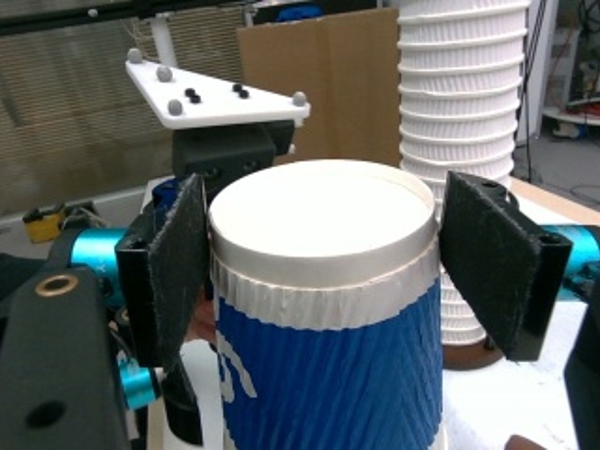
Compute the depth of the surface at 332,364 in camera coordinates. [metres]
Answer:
It's 0.084 metres away.
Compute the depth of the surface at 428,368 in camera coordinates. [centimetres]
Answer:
The camera is 9.7 centimetres from the surface at 428,368.
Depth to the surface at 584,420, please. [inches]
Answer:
2.8 inches.
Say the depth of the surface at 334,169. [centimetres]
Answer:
The camera is 12.6 centimetres from the surface at 334,169.
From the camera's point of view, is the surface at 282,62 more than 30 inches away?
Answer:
yep
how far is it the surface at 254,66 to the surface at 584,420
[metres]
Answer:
Close to 1.894 metres.
